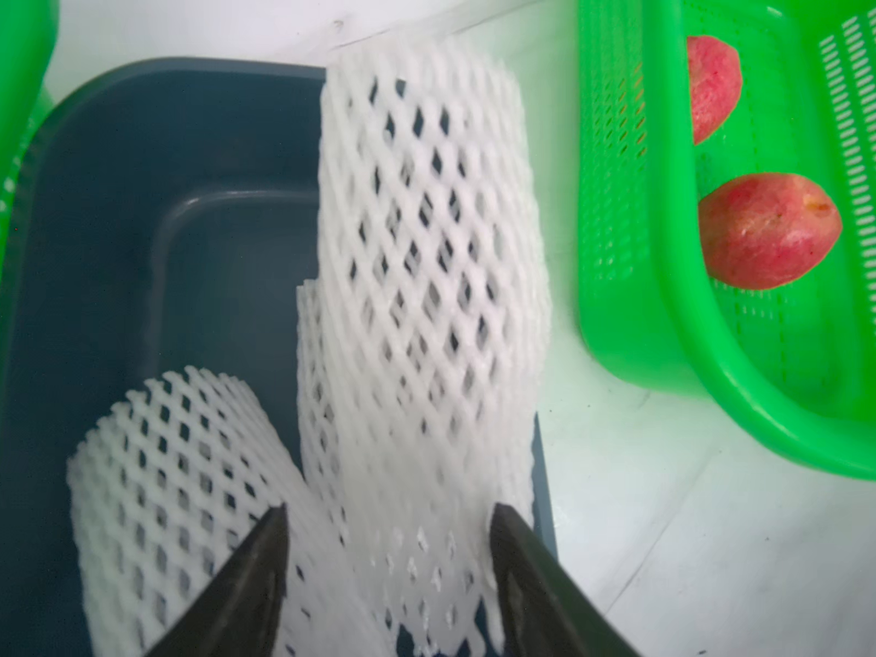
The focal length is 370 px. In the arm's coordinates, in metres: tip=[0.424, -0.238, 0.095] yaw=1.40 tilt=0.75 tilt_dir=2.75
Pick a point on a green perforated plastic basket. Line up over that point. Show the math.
Green perforated plastic basket: pixel (807, 354)
Spot straight below the gripper: (358, 482)
Offset right in the picture: about 0.279 m
Offset up in the picture: about 0.062 m
Picture right, in the arm's axes = (cos(yaw), sin(yaw)) = (cos(1.40), sin(1.40)) = (0.170, 0.985)
Picture up, in the arm's axes = (-sin(yaw), cos(yaw)) = (-0.985, 0.170)
Move = offset right * picture right + offset up * picture up = 0.279 * (0.170, 0.985) + 0.062 * (-0.985, 0.170) = (-0.014, 0.285) m
Target = tip + move = (0.424, -0.238) + (-0.014, 0.285) = (0.410, 0.047) m
Length of the move = sqrt((-0.014)^2 + 0.285^2) = 0.285 m
Lined up already (within 0.02 m)? 0.285 >= 0.02, so no
